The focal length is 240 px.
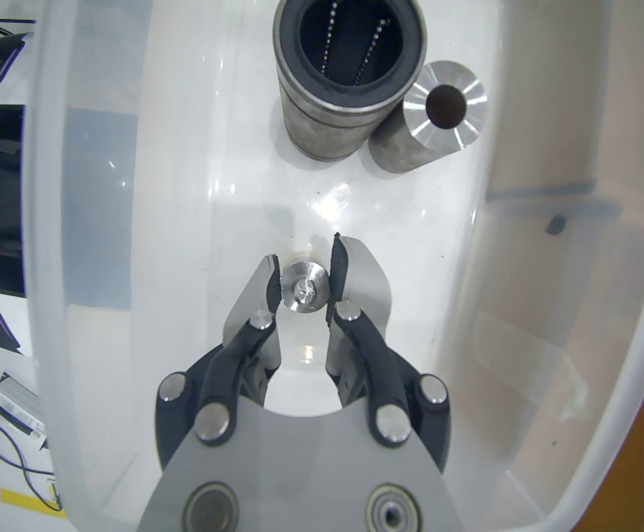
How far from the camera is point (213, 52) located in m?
0.13

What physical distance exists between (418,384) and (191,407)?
6.6 centimetres

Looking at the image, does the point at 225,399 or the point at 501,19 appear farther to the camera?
the point at 501,19

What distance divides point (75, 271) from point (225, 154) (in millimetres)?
126

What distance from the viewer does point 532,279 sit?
0.12m

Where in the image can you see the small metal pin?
(304, 293)

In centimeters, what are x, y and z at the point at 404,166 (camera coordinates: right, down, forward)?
(5.2, -5.1, 13.2)

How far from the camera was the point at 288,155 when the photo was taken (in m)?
0.15

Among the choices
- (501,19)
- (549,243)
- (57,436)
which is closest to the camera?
(549,243)

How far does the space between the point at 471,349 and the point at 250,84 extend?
215 mm

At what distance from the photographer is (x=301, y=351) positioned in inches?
6.72

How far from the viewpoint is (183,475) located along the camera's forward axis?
48 millimetres

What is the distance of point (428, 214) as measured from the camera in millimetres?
157

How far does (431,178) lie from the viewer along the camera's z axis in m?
0.15

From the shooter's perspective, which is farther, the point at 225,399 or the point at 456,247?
the point at 456,247

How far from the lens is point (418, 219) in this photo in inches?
6.18

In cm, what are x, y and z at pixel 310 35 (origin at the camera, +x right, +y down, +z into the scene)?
(0.0, -8.3, 8.5)

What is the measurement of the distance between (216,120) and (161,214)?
6.6cm
